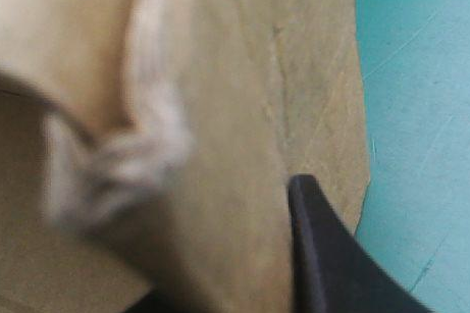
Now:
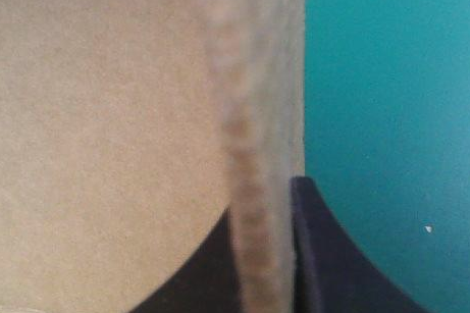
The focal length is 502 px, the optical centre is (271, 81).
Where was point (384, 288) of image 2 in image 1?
on the gripper
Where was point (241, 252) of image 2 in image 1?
on the gripper
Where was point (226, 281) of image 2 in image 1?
on the gripper
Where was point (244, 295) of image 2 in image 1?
on the gripper
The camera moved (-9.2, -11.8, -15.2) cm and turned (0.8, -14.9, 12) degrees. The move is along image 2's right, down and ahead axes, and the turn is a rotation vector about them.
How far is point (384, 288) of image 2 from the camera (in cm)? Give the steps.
Same point in image 1: it moves with the camera, so can't triangulate
Depth by eye ≈ 7.5 cm
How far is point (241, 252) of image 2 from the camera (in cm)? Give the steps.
Same point in image 1: it moves with the camera, so can't triangulate
Depth by eye ≈ 8.5 cm
